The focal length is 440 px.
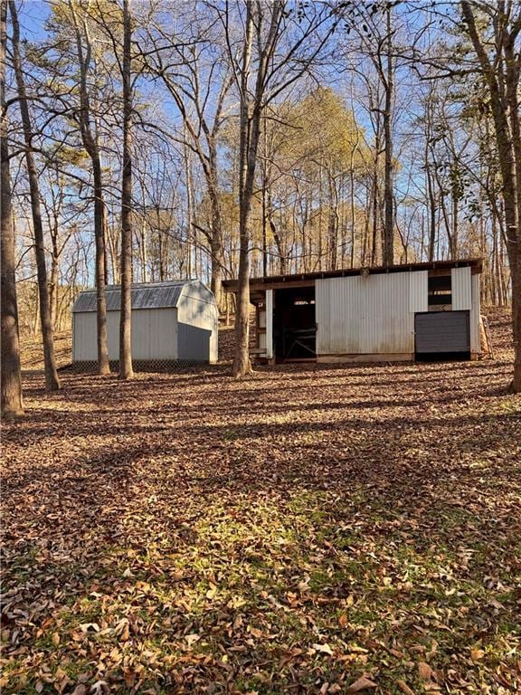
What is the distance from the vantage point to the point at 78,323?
18.4 m

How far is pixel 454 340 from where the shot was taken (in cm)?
1314

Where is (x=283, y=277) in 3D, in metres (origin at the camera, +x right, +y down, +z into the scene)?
(0.77, -2.35, 14.86)

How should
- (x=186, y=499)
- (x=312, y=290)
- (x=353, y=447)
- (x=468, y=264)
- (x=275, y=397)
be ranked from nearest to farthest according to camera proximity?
(x=186, y=499) → (x=353, y=447) → (x=275, y=397) → (x=468, y=264) → (x=312, y=290)

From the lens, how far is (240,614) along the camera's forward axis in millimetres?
2549

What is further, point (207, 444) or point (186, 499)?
point (207, 444)

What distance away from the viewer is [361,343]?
1415 cm

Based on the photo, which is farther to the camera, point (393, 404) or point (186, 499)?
point (393, 404)

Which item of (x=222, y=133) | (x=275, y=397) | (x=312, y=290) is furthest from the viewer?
(x=222, y=133)

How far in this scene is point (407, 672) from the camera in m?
2.09

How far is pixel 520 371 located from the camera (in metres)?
7.40

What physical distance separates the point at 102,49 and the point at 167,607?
14.7m

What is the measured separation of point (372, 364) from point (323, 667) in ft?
38.1

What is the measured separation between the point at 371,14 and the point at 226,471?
5.45 meters

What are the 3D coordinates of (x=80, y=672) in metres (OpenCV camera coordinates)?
(-0.88, 1.59, 2.17)

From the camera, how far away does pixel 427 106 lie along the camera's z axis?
1719 cm

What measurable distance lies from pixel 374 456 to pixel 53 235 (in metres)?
22.2

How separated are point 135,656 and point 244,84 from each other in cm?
1278

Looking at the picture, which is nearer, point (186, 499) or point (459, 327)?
point (186, 499)

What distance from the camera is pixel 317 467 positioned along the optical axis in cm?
484

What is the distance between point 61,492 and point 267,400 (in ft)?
15.8

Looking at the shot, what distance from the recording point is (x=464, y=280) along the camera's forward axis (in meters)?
12.9

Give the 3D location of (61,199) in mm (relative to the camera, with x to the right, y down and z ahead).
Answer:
(-2990, -2217, 6656)
